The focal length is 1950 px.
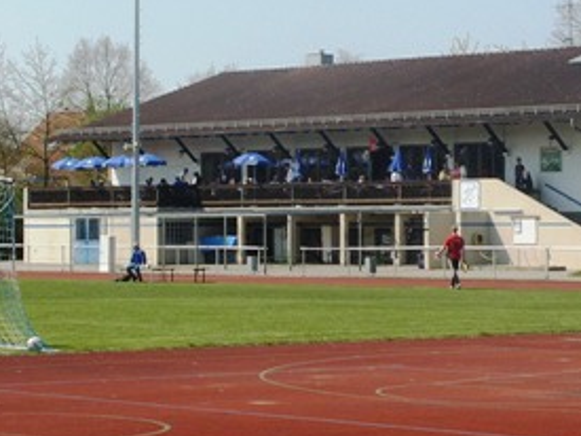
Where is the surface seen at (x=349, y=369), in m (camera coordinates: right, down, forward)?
(0.74, 1.88, 24.35)

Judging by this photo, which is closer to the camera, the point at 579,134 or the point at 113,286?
the point at 113,286

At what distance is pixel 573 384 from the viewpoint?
22.0 meters

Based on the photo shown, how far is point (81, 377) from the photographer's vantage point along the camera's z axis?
23512 millimetres

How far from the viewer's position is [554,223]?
7082cm

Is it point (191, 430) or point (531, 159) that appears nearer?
point (191, 430)

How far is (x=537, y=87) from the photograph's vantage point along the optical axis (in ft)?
257

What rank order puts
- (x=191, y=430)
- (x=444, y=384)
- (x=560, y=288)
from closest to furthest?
1. (x=191, y=430)
2. (x=444, y=384)
3. (x=560, y=288)

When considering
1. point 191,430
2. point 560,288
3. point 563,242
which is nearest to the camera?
point 191,430

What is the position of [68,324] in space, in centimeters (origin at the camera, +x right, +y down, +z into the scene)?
(-399, 192, 3536)

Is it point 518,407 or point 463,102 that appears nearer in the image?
point 518,407

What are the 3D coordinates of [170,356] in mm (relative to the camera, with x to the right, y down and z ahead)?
(-1658, 1904, 27023)

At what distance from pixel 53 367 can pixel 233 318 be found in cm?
1145

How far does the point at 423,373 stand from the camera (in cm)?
2368

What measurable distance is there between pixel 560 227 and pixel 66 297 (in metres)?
27.1

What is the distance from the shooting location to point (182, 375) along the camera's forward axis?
23.7 meters

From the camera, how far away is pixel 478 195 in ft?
238

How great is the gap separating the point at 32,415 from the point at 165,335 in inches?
509

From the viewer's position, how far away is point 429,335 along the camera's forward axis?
3125 cm

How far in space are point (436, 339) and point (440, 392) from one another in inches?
364

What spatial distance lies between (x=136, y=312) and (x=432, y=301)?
26.1 feet

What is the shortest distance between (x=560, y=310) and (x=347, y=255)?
3834 cm

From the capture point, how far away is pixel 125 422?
18.1 metres
